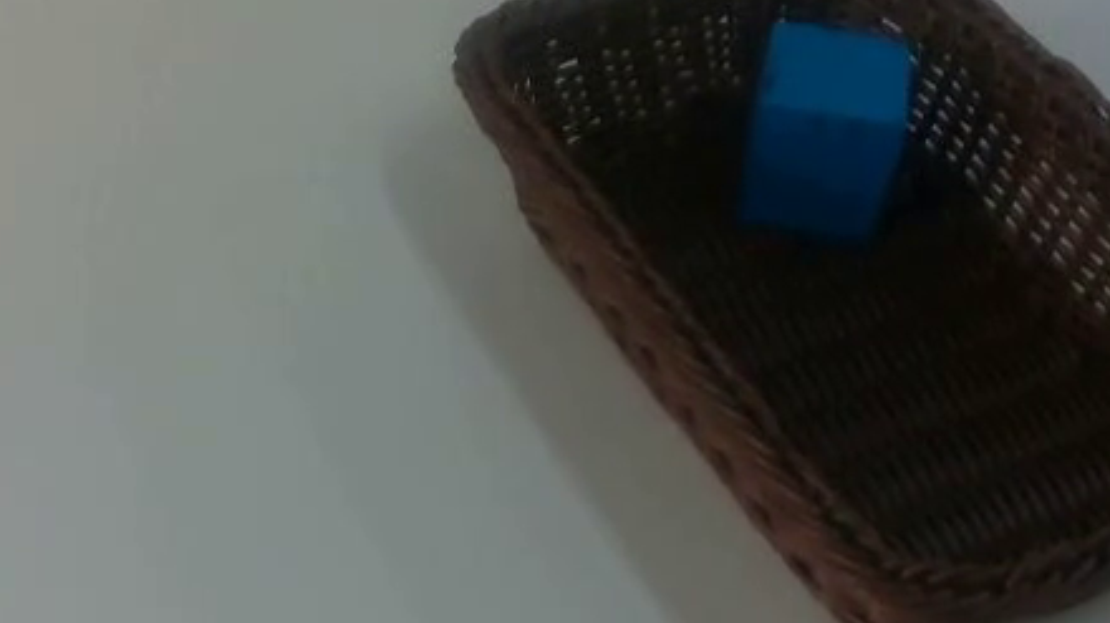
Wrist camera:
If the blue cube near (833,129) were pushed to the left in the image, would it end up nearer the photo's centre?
yes
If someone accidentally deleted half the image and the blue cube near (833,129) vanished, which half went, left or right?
right
